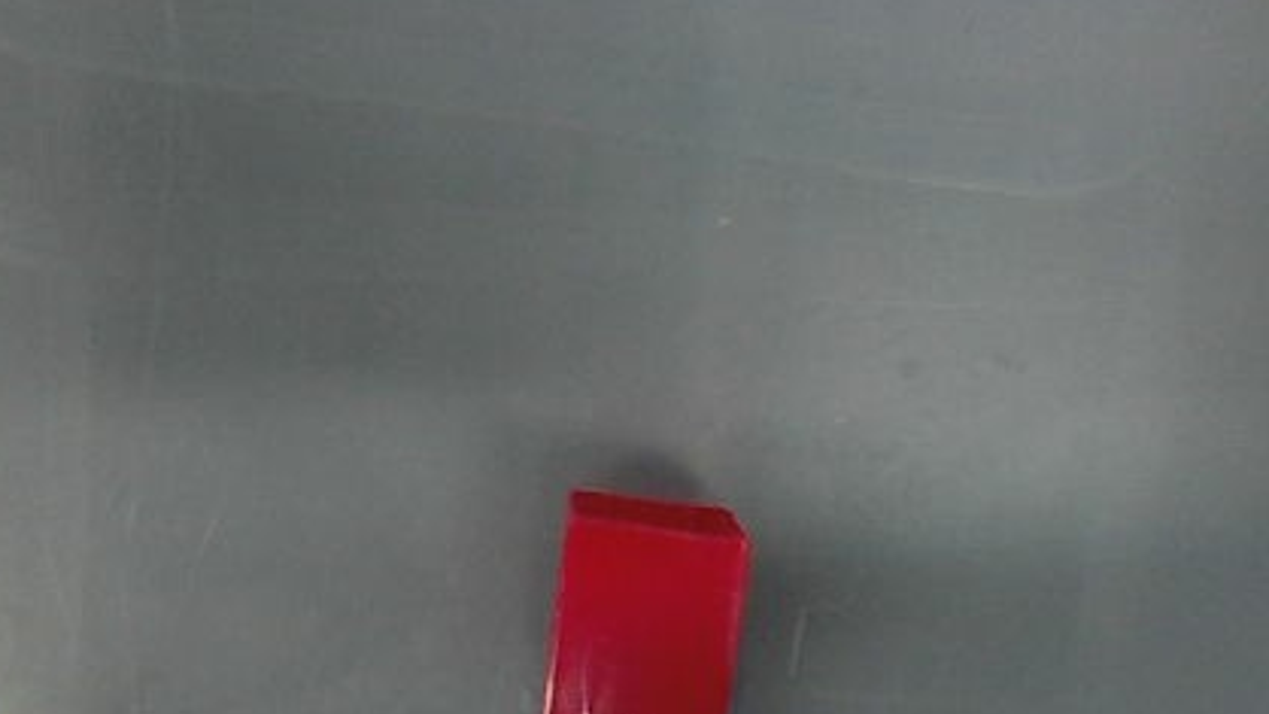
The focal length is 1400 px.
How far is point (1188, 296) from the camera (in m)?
0.27
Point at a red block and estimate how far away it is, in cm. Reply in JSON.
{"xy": [651, 572], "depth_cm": 23.3}
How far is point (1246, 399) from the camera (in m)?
0.28
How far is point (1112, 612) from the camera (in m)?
0.28
